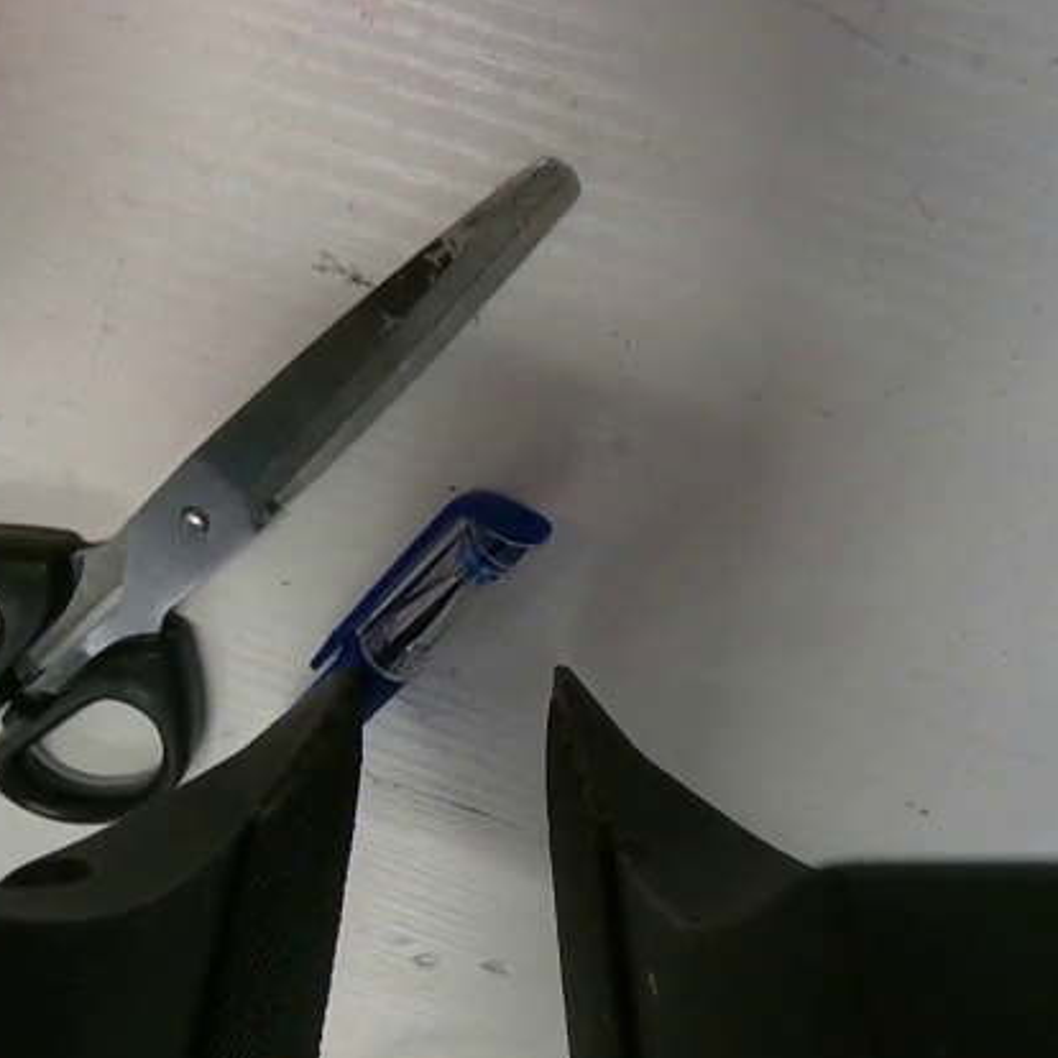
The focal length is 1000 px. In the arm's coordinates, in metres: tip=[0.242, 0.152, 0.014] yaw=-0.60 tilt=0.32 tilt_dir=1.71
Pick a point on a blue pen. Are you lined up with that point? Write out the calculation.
Blue pen: at (481, 532)
Going straight down, the gripper lands at: (464, 663)
Gap right in the image ~ 0.004 m
Gap up in the image ~ 0.027 m
Image right, in the arm's axes = (cos(yaw), sin(yaw)) = (cos(-0.60), sin(-0.60)) = (0.825, -0.565)
Image up, in the arm's axes = (-sin(yaw), cos(yaw)) = (0.565, 0.825)
Move = gap right * image right + gap up * image up = 0.004 * (0.825, -0.565) + 0.027 * (0.565, 0.825) = (0.019, 0.020) m
Target = tip + move = (0.242, 0.152) + (0.019, 0.020) = (0.261, 0.172) m
Length of the move = sqrt(0.019**2 + 0.020**2) = 0.028 m
Lined up (within 0.02 m)? 0.028 >= 0.02, so no
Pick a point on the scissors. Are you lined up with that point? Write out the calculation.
Scissors: at (90, 629)
Going straight down, the gripper lands at: (464, 663)
Gap right in the image ~ -0.062 m
Gap up in the image ~ -0.002 m
Image right, in the arm's axes = (cos(yaw), sin(yaw)) = (cos(-0.60), sin(-0.60)) = (0.825, -0.565)
Image up, in the arm's axes = (-sin(yaw), cos(yaw)) = (0.565, 0.825)
Move = gap right * image right + gap up * image up = -0.062 * (0.825, -0.565) + (-0.002) * (0.565, 0.825) = (-0.052, 0.033) m
Target = tip + move = (0.242, 0.152) + (-0.052, 0.033) = (0.190, 0.185) m
Length of the move = sqrt((-0.052)**2 + 0.033**2) = 0.062 m
Lined up (within 0.02 m)? 0.062 >= 0.02, so no
